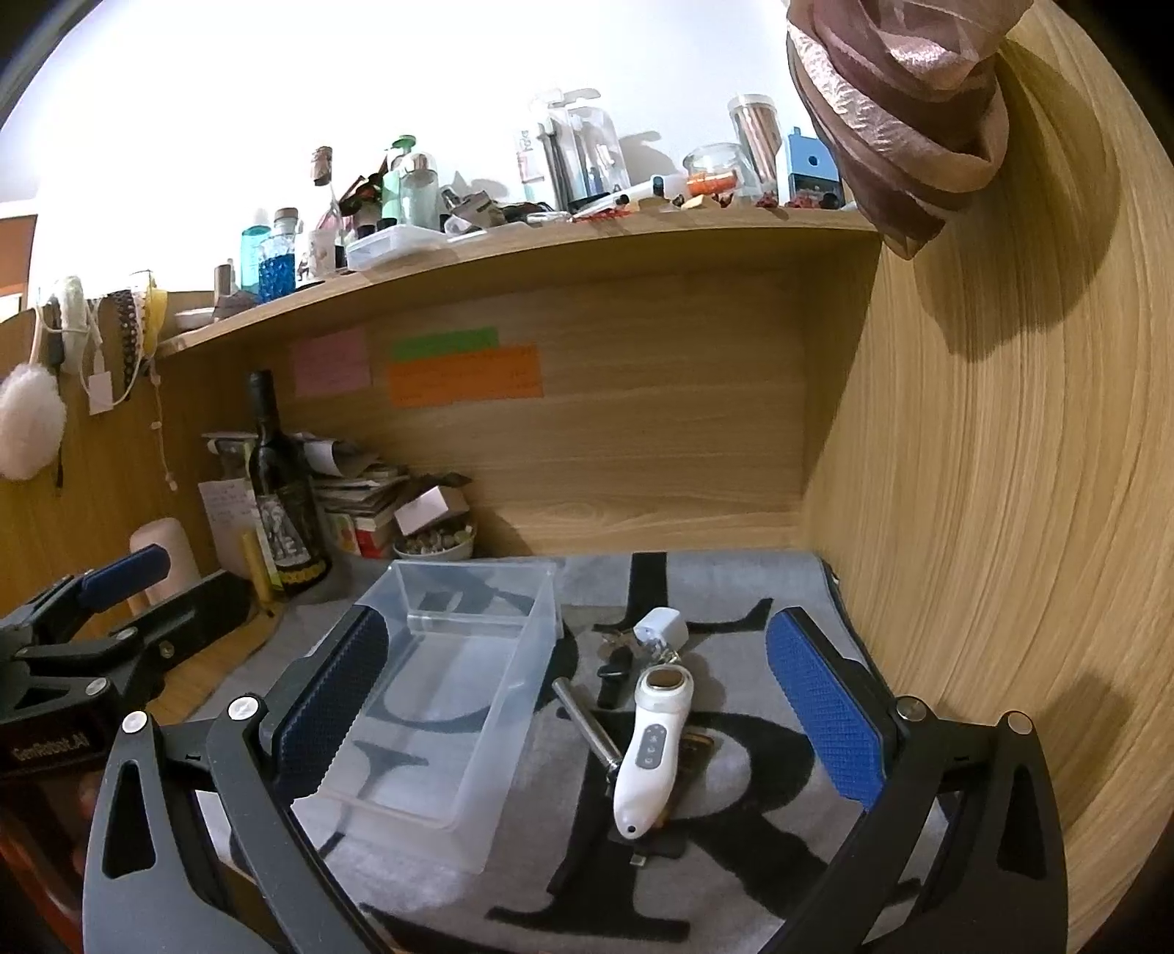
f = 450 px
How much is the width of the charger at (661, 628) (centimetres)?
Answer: 3.9cm
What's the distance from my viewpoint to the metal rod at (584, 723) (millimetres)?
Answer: Around 290mm.
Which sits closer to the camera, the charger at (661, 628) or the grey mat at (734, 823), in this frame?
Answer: Pretty sure it's the grey mat.
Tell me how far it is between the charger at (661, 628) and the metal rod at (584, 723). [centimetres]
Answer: About 10.5cm.
